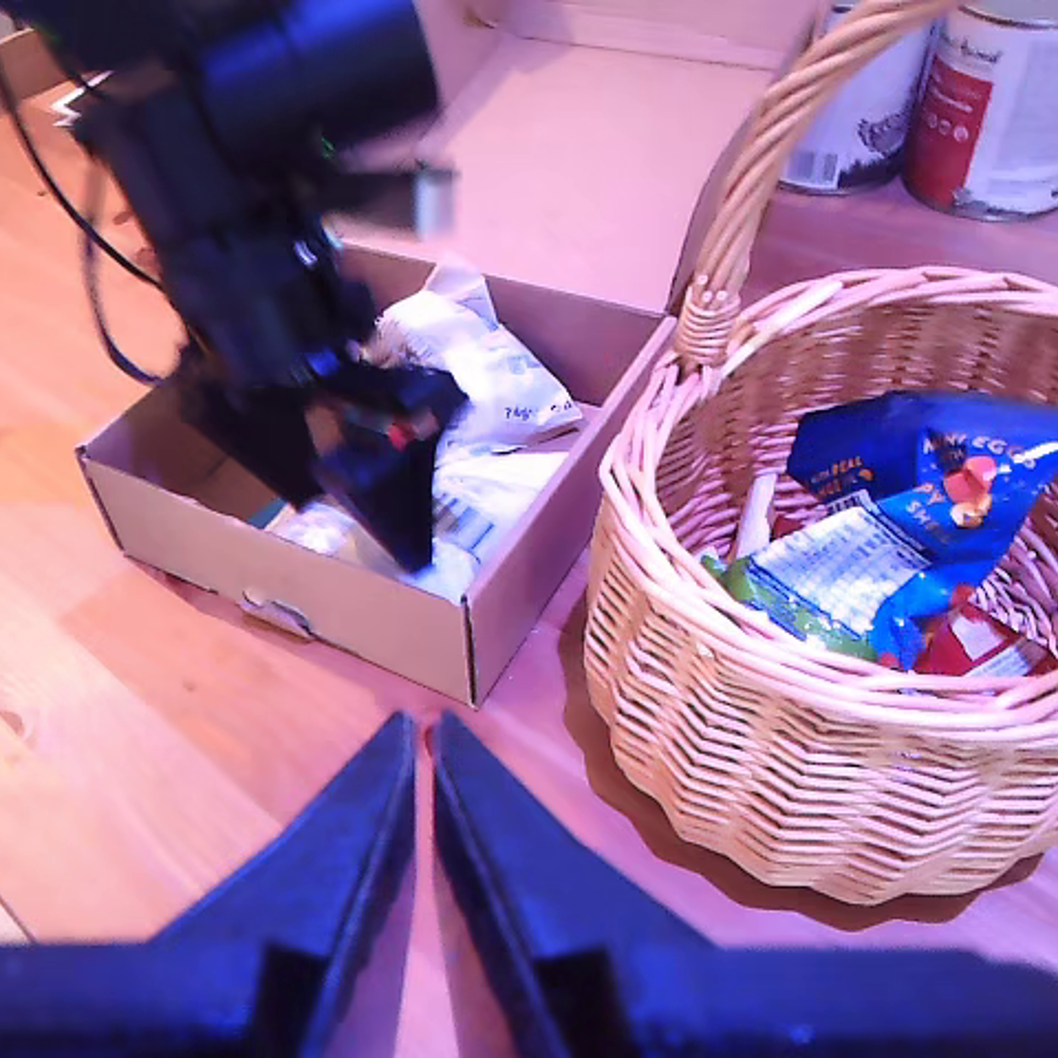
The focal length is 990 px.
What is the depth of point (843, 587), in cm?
30.1
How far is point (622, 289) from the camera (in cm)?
48.2
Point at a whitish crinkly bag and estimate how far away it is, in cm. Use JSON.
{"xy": [444, 329], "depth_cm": 50.8}
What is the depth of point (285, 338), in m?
0.361
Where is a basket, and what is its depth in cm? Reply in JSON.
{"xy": [856, 781], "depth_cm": 27.3}
